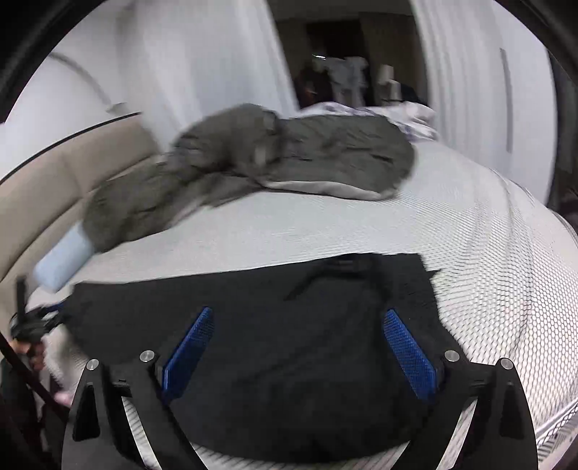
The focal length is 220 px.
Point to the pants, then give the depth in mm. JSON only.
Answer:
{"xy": [289, 325], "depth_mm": 236}

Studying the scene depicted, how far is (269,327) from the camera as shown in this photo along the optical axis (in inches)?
9.48

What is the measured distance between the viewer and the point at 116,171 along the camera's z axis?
1.430 m

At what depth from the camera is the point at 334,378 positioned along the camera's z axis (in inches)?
6.84

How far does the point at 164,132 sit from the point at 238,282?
267.1 cm

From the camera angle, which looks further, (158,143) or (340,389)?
(158,143)

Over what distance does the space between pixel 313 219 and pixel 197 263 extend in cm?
26.9

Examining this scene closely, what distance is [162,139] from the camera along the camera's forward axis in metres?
2.071

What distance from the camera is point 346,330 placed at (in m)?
0.214

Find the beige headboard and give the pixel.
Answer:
(54, 181)

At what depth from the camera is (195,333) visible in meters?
0.088

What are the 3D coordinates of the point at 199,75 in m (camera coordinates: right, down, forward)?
(-1.031, -1.806, 1.625)

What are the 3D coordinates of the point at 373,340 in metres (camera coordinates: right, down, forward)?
(0.075, 0.091, 0.197)

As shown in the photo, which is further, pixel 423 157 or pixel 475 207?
pixel 423 157

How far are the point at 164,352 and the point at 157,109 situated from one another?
2.878m

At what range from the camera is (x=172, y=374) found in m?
0.061

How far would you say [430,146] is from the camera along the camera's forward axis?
794 millimetres

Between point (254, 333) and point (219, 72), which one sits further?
point (219, 72)

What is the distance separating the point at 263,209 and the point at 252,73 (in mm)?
1868
